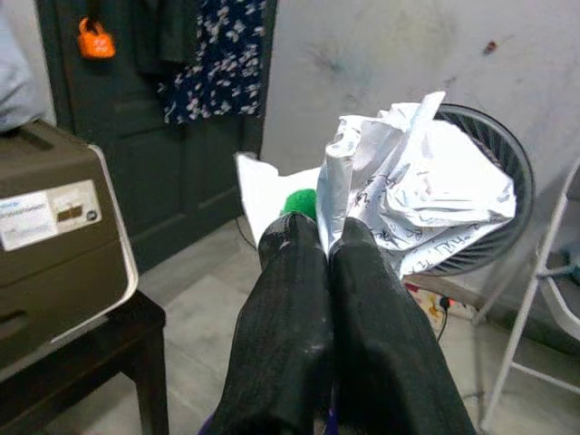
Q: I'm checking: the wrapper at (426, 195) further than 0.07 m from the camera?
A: yes
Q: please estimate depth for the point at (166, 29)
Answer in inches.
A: Looks like 33.6 in.
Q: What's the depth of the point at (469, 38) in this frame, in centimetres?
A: It's roughly 105.6 cm from the lens.
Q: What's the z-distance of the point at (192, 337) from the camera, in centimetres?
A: Roughly 102.1 cm from the viewpoint.
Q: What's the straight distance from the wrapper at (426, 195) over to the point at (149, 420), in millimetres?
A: Close to 775 mm.
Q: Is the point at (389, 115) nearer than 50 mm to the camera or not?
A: no
